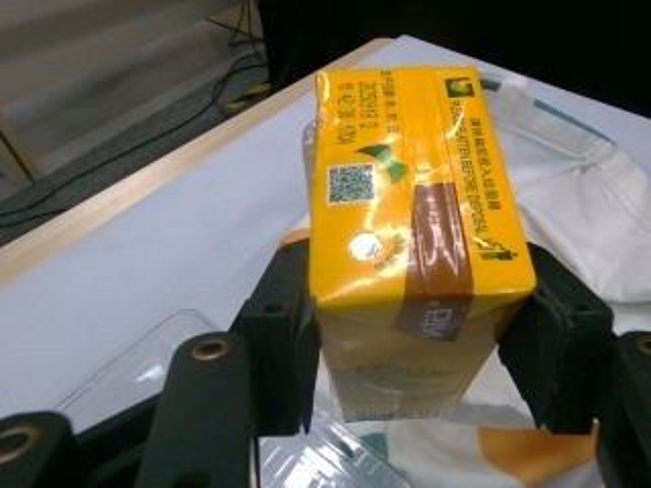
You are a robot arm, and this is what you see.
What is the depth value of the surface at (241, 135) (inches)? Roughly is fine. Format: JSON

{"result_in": 20}

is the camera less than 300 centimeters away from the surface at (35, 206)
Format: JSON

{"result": true}

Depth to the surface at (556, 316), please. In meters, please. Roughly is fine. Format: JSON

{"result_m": 0.07}

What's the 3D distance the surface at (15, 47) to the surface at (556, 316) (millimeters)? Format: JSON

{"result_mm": 1487}

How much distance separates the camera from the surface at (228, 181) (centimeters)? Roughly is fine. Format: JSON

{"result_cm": 44}

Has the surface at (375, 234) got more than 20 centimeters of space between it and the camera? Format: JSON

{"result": false}

